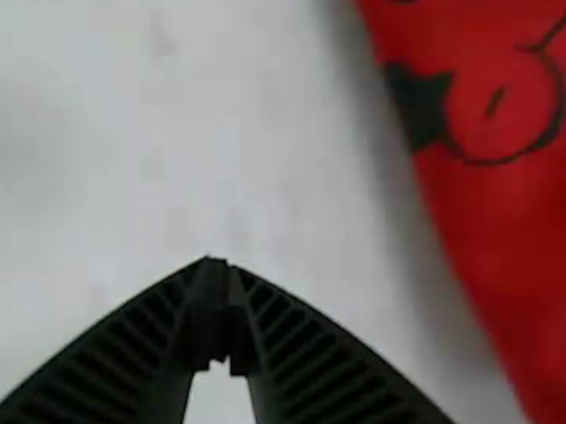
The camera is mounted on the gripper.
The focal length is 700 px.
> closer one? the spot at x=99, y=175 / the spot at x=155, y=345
spot at x=155, y=345
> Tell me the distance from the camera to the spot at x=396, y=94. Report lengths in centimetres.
18.0
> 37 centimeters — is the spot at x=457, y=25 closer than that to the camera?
yep
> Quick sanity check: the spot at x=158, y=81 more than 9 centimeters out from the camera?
yep
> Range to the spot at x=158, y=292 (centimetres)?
11.8
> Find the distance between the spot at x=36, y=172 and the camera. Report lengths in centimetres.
19.1
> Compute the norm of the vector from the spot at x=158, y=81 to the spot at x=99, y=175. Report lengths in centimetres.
3.1
